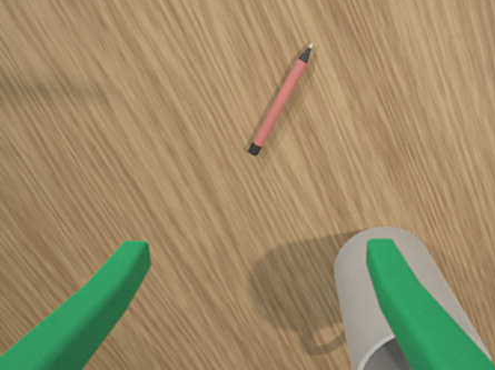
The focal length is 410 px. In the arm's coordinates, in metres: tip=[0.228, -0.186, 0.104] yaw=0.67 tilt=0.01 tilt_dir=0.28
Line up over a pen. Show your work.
Pen: at (279, 102)
Where the gripper would land: (273, 104)
Offset right in the picture: about 0.005 m
Offset up in the picture: about 0.001 m
Picture right, in the arm's axes = (cos(yaw), sin(yaw)) = (cos(0.67), sin(0.67)) = (0.784, 0.621)
Picture up, in the arm's axes = (-sin(yaw), cos(yaw)) = (-0.621, 0.784)
Move = offset right * picture right + offset up * picture up = 0.005 * (0.784, 0.621) + 0.001 * (-0.621, 0.784) = (0.003, 0.004) m
New position = tip + move = (0.228, -0.186) + (0.003, 0.004) = (0.231, -0.182) m
Length of the move = sqrt(0.003^2 + 0.004^2) = 0.005 m
Already lined up (within 0.02 m)? 0.005 < 0.02, so yes
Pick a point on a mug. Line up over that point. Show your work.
Mug: at (365, 307)
Where the gripper would land: (273, 104)
Offset right in the picture: about 0.060 m
Offset up in the picture: about -0.121 m
Picture right, in the arm's axes = (cos(yaw), sin(yaw)) = (cos(0.67), sin(0.67)) = (0.784, 0.621)
Picture up, in the arm's axes = (-sin(yaw), cos(yaw)) = (-0.621, 0.784)
Move = offset right * picture right + offset up * picture up = 0.060 * (0.784, 0.621) + (-0.121) * (-0.621, 0.784) = (0.122, -0.058) m
New position = tip + move = (0.228, -0.186) + (0.122, -0.058) = (0.350, -0.244) m
Length of the move = sqrt(0.122^2 + (-0.058)^2) = 0.135 m
Already lined up (within 0.02 m)? 0.135 >= 0.02, so no
